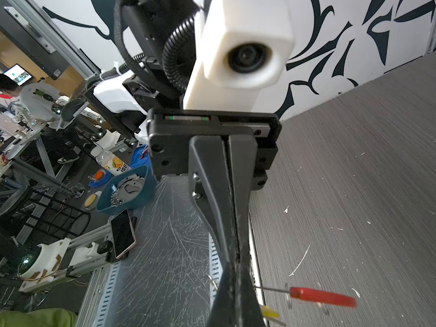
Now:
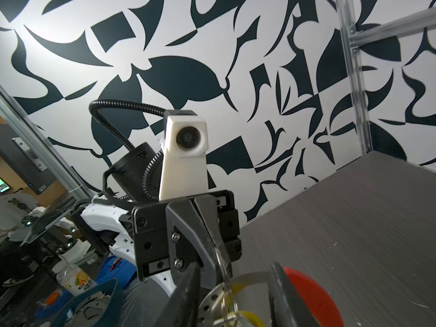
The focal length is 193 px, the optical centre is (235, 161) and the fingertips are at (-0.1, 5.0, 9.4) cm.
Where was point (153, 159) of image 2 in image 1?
[179, 29]
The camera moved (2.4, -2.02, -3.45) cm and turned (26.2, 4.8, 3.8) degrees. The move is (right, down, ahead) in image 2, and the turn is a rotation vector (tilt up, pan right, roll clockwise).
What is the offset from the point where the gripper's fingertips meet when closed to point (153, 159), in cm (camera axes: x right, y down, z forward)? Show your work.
Match in image 1: (179, 29)
Lens distortion: small, but non-square pixels can throw off triangulation
Depth ≈ 23.4 cm
Right of the camera = (x - centre x) × depth / focal length = (153 - 235) × 23.4 / 193 = -9.9 cm
Down from the camera = (y - centre y) × depth / focal length = (159 - 161) × 23.4 / 193 = -0.2 cm
Offset = (right, down, depth) - fingertips = (-9.9, -0.2, 23.4) - (-0.1, 5.0, 9.4) = (-9.8, -5.2, 14.0) cm
If I closed now, would that point be between the fingertips? no
